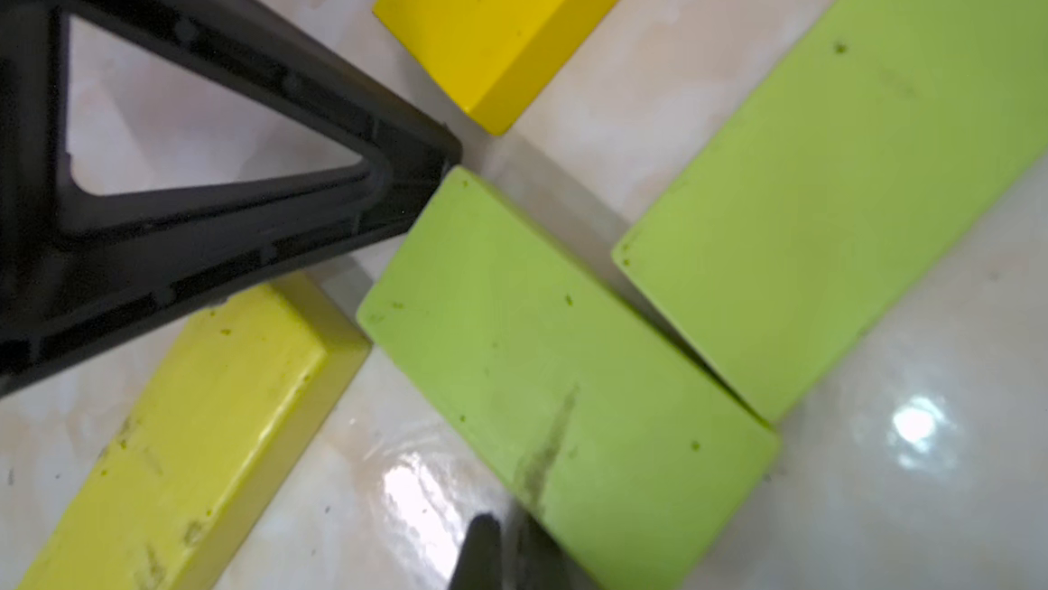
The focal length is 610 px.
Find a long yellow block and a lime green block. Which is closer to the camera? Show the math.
Long yellow block: at (264, 360), depth ~ 10.7 cm
Lime green block: at (956, 60), depth ~ 7.5 cm
Comparison: 7.5 < 10.7
Closer: lime green block
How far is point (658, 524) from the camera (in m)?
0.079
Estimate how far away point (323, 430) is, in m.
0.116
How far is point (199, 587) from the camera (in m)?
0.115
